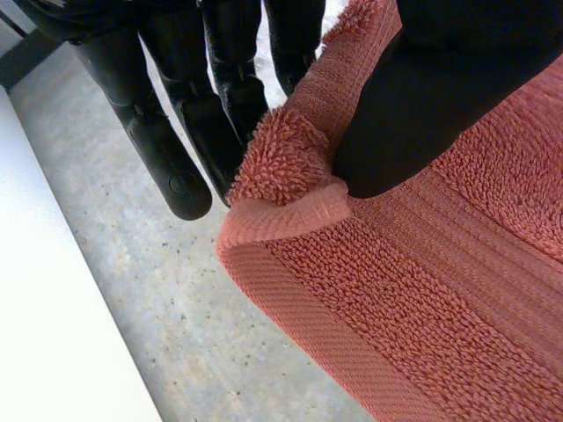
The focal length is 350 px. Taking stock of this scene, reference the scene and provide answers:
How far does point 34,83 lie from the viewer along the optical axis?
1.043m

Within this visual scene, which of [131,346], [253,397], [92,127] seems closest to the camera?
[253,397]

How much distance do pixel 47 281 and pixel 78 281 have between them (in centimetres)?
6.3

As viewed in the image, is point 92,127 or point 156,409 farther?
point 92,127

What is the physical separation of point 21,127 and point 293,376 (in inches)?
39.47

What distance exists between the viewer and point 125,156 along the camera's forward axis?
76.7cm

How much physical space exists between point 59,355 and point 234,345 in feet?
0.754

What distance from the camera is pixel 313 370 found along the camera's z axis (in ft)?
1.505

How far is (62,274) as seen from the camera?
579 millimetres

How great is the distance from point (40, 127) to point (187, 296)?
72.4 cm

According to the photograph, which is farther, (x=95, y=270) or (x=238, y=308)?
(x=95, y=270)

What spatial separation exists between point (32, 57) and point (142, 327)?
107.0cm

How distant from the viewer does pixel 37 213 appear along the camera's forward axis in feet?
2.204

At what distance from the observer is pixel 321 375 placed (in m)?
0.452

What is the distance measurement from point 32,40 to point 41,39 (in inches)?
1.73

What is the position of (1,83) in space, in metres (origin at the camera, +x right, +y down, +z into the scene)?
(-0.916, -0.425, 1.117)

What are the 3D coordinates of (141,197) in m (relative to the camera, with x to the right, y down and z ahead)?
(-0.286, -0.034, 0.698)

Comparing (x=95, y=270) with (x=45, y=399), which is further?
(x=95, y=270)

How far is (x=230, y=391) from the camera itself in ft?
1.581

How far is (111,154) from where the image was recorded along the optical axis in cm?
78.5

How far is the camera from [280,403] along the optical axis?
0.455 m

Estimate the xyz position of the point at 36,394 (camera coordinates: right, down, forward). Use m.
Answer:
(-0.277, 0.204, 0.386)

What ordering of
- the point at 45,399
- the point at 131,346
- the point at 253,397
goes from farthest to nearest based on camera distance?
the point at 131,346 → the point at 253,397 → the point at 45,399
